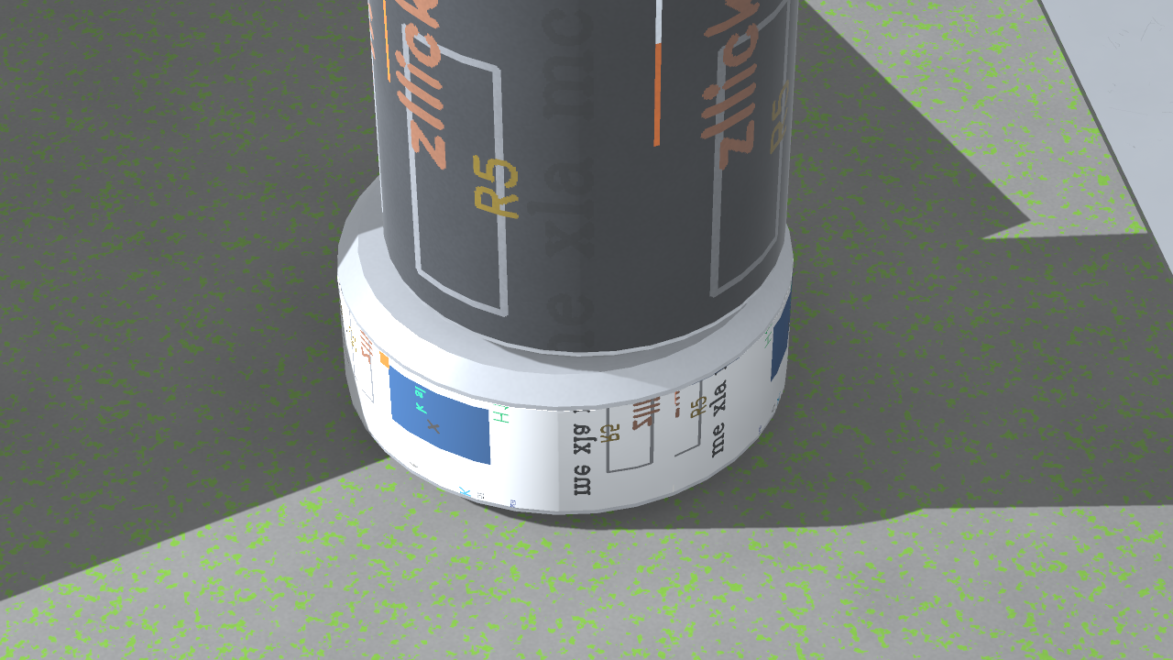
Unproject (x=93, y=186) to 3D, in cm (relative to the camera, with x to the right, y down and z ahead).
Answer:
(-10.3, -3.0, 59.1)

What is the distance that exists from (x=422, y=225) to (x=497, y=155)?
0.03 metres

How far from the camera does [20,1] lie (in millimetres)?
641

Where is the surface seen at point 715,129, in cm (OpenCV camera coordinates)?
(2.1, -3.3, 46.9)

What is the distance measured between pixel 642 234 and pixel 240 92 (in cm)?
16.7

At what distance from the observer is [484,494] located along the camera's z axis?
513mm

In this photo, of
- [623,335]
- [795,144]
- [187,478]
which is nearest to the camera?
[623,335]

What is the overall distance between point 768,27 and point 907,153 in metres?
0.14

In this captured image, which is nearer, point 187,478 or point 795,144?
point 187,478

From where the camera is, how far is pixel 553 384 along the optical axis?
0.49 meters

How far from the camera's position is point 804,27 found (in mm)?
632

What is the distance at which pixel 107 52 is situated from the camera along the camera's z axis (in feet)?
2.05

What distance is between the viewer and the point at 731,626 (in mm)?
498

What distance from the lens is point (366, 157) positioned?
0.60 metres

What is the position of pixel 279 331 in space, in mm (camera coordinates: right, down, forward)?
(-60, 0, 557)

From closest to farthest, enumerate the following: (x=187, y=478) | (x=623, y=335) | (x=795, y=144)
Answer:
(x=623, y=335) < (x=187, y=478) < (x=795, y=144)

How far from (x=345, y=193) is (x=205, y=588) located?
113mm

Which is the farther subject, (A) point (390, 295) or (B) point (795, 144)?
(B) point (795, 144)

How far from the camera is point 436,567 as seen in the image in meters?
0.51

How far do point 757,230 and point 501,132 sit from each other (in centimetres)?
5.6

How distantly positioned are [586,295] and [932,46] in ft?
0.56

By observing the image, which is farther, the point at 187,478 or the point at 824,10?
the point at 824,10

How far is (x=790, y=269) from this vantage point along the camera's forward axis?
20.56 inches
